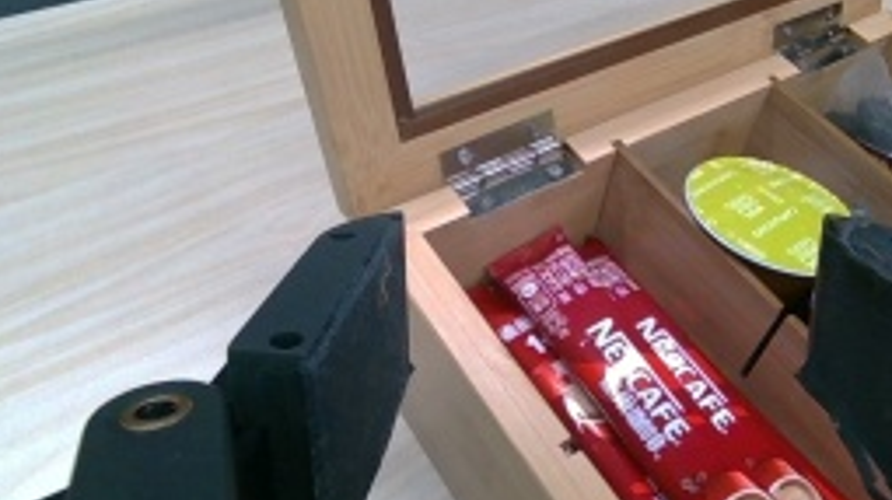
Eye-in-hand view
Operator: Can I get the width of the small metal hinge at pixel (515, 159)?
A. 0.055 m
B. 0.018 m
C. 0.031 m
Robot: B
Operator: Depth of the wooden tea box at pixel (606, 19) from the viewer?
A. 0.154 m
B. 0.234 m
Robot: B
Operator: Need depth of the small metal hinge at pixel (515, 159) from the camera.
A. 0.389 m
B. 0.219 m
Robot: B
